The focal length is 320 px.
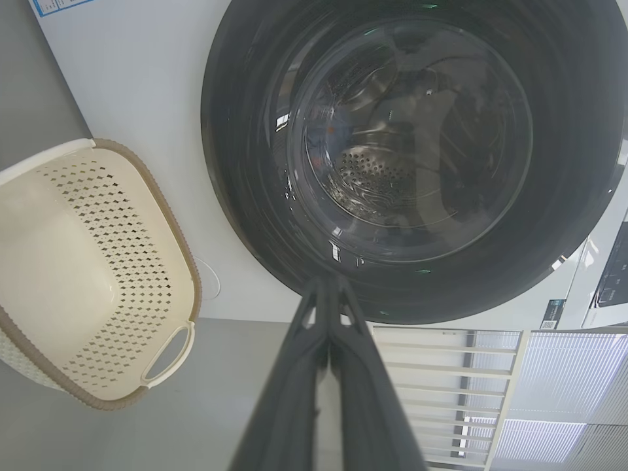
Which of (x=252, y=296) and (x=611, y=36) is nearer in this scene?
(x=611, y=36)

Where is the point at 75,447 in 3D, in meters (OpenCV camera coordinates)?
(-0.320, 0.285, 0.441)

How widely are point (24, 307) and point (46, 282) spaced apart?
0.038m

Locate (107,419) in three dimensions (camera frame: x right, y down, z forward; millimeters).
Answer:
(-305, 273, 489)

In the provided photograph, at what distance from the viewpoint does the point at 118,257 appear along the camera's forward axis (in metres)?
0.491

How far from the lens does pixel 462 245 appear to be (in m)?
0.409

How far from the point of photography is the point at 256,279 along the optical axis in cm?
53.9

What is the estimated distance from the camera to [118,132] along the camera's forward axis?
447 mm

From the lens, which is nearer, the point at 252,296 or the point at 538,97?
the point at 538,97

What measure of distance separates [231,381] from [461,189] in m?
0.716

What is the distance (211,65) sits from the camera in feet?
1.109

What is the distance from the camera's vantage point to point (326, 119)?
0.393 m

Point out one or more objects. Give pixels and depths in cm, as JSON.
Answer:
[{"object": "drum", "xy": [377, 176], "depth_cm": 41.6}]

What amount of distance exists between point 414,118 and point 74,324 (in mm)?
519

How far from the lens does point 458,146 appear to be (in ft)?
1.217

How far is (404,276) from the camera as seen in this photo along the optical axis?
0.438 metres

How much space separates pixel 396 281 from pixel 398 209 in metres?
0.100
